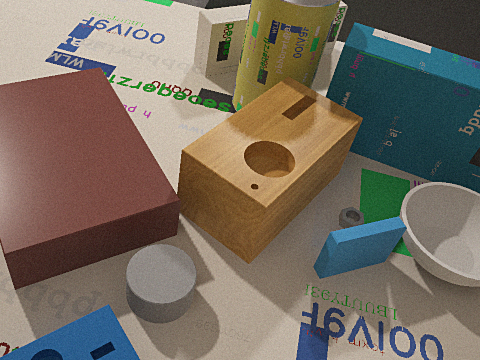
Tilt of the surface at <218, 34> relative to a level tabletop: 90°
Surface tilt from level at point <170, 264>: 0°
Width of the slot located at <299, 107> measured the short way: 1.0 cm
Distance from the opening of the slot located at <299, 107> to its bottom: 1.3 cm
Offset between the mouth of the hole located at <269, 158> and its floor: 1.4 cm
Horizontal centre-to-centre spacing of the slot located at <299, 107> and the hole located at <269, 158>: 6.3 cm
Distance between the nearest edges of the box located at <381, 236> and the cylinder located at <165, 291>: 8.5 cm
